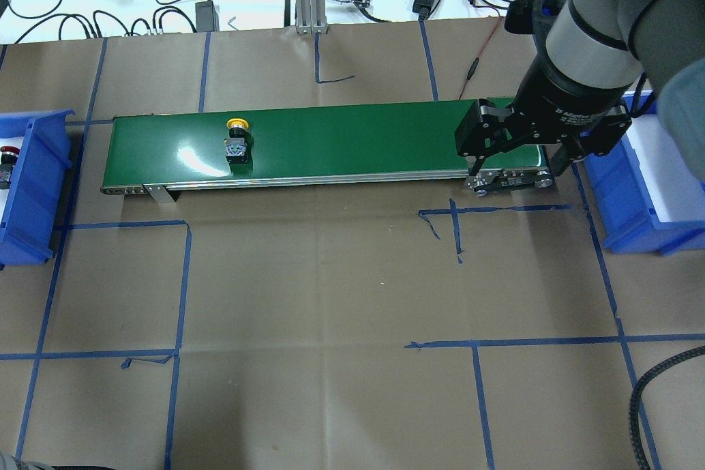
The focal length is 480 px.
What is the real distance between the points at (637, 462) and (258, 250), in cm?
66.8
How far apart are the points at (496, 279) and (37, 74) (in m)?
1.063
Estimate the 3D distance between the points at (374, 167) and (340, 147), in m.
0.075
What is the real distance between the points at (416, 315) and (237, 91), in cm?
59.1
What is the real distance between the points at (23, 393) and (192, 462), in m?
0.308
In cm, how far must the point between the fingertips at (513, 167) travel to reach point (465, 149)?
8.8
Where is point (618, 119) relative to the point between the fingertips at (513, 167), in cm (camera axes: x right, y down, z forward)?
5.6, -3.3, -9.6
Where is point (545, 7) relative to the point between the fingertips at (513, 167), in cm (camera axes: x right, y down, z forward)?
-2.5, -12.3, -12.3
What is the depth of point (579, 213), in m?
0.863
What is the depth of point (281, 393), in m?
0.763
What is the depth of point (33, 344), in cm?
81.4
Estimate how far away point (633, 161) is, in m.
0.755
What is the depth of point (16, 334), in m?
0.829
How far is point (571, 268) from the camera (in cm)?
82.5
